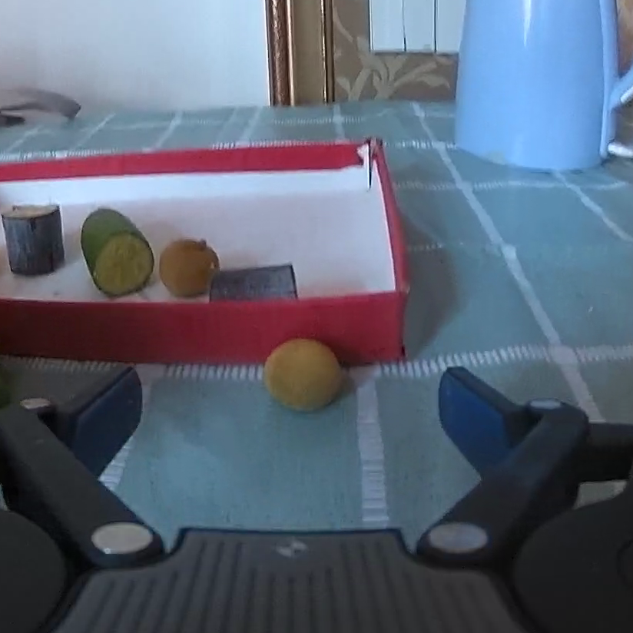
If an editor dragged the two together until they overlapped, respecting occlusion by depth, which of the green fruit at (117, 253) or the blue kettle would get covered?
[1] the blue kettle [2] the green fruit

[1]

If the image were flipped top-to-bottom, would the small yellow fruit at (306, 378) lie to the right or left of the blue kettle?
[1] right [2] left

[2]

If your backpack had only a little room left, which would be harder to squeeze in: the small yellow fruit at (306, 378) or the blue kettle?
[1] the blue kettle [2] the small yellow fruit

[1]

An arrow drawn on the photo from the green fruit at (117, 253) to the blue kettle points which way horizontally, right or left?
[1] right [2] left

[1]

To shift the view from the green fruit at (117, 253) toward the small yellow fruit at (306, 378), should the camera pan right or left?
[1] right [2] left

[1]

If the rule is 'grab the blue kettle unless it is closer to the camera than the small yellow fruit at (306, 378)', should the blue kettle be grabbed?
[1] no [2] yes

[2]

